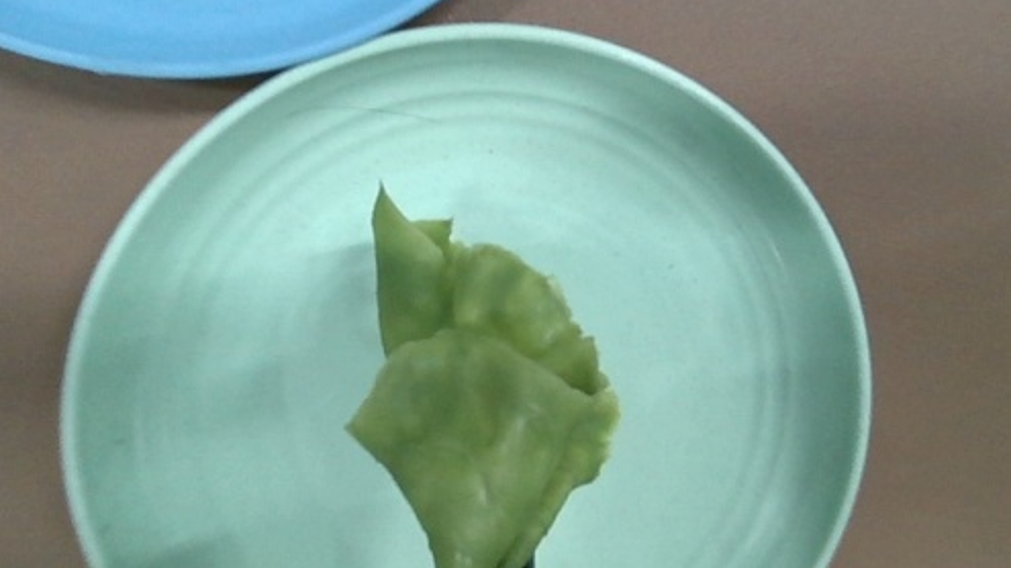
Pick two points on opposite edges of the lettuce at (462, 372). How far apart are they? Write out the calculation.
Actual size ≈ 7.0 cm
Edge pixels: (372, 224), (553, 522)
Size in pixels = sqrt((553 - 372)^2 + (522 - 224)^2) = 349 px
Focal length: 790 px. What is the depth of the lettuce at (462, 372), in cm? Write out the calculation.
Depth = focal length * actual size / size in pixels = 790 * 7.0 / 349 = 15.8 cm
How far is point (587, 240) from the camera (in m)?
0.22
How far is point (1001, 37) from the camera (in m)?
0.23
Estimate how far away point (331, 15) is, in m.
0.19
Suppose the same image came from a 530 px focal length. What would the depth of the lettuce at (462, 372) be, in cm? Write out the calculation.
Depth = focal length * actual size / size in pixels = 530 * 7.0 / 349 = 10.6 cm
